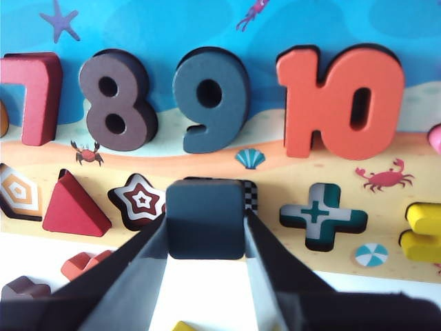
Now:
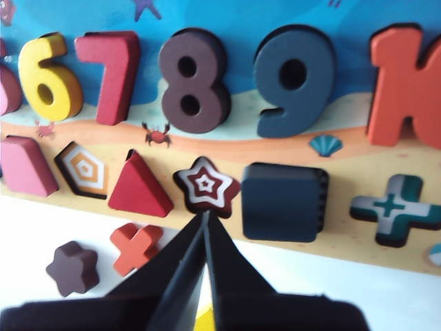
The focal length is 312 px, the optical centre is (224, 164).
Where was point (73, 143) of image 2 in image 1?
[3, 164]
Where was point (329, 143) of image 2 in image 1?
[252, 156]
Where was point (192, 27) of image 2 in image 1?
[111, 48]
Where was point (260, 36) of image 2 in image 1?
[177, 57]
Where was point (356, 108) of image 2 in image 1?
[272, 123]
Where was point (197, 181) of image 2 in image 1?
[134, 197]
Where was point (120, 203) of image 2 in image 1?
[55, 224]
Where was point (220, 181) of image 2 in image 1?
[157, 197]
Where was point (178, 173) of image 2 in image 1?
[113, 191]
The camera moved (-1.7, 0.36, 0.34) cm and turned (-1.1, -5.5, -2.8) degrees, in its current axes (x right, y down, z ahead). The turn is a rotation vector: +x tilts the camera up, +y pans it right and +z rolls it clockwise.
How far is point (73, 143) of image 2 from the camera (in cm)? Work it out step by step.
Same point in image 1: (3, 164)
Lens distortion: small
Without the rotation = (3, 164) rotated by (1.1, 5.5, 2.8) degrees = (46, 149)
Parallax in x = 46 − 73 = -27 px
Pixels from centre = 46 − 224 = -178 px
Depth = (focal length × move right − pixels from centre × move ahead) / parallax = (312 × (-1.7) − (-178) × 0.34) / (-27) = (-530.4 − (-60.52)) / (-27) = -469.88 / (-27) = 17.4 cm
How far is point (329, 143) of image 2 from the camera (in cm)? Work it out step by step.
Same point in image 1: (252, 156)
Lens distortion: small
Without the rotation = (252, 156) rotated by (1.1, 5.5, 2.8) degrees = (283, 152)
Parallax in x = 283 − 329 = -46 px
Pixels from centre = 283 − 224 = 59 px
Depth = (focal length × move right − pixels from centre × move ahead) / parallax = (312 × (-1.7) − 59 × 0.34) / (-46) = (-530.4 − 20.06) / (-46) = -550.46 / (-46) = 12.0 cm
